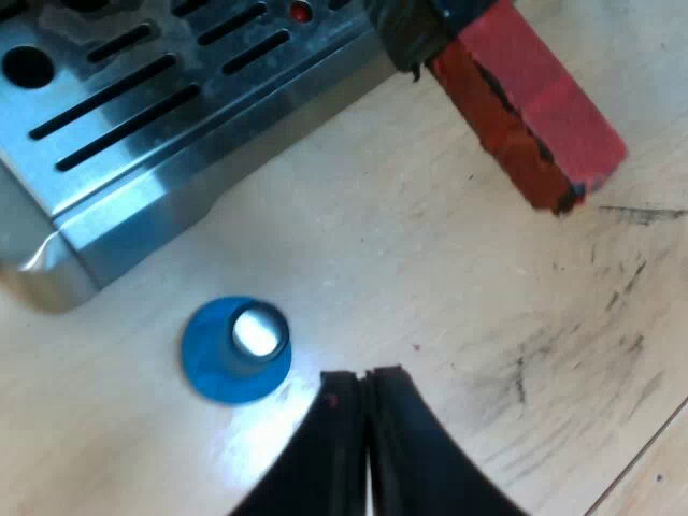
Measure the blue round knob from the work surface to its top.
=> Approximately 7.1 centimeters.
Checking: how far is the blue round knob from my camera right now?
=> Approximately 24.0 centimeters.
